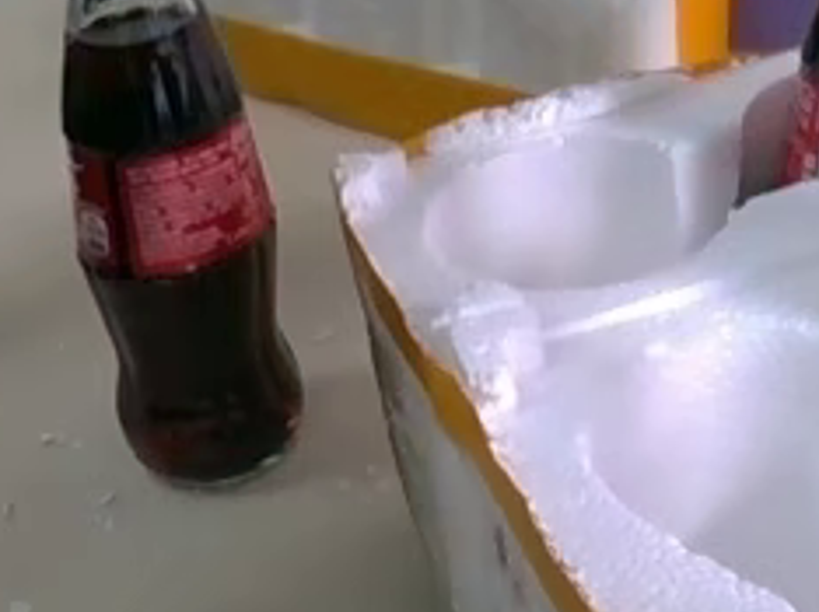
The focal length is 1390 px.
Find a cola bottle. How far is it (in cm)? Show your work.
Position in the image: (169, 180)
Edges: (72, 170), (252, 142)
Apparent size = √((252 − 72)² + (170 − 142)²) = 182 px
Actual size ≈ 4.7 cm
Distance = focal length × actual size ÷ apparent size = 1390 × 4.7 ÷ 182 = 35.9 cm
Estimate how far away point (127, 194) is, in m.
0.349
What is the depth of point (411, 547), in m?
0.370
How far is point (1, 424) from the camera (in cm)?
44.6
